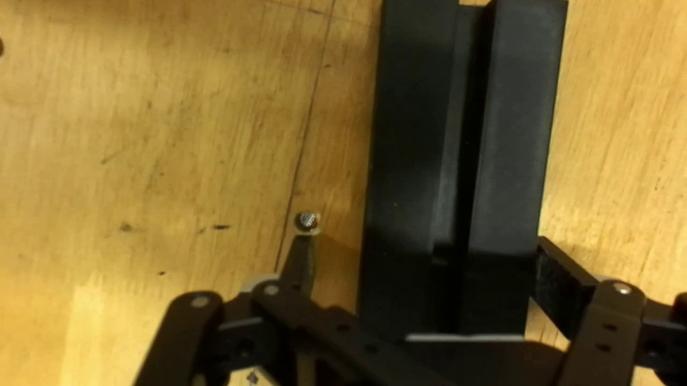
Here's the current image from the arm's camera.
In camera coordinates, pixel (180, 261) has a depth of 16cm.
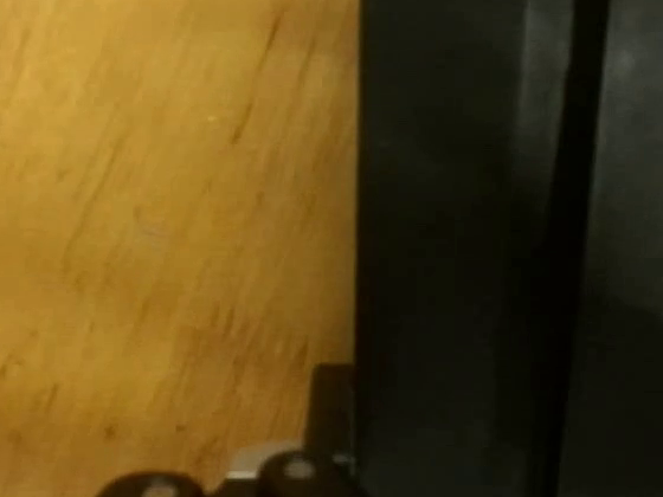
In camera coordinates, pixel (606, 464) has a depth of 15cm.
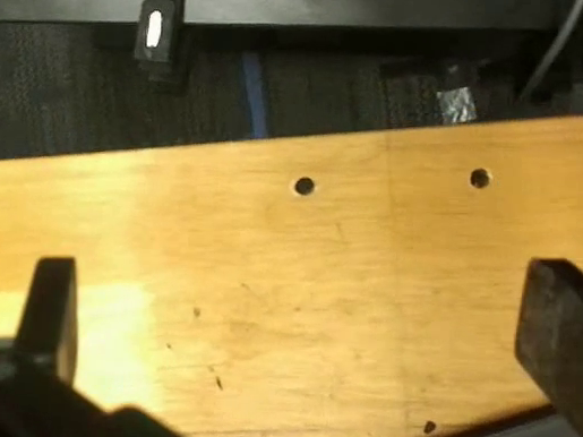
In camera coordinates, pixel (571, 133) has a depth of 41cm.
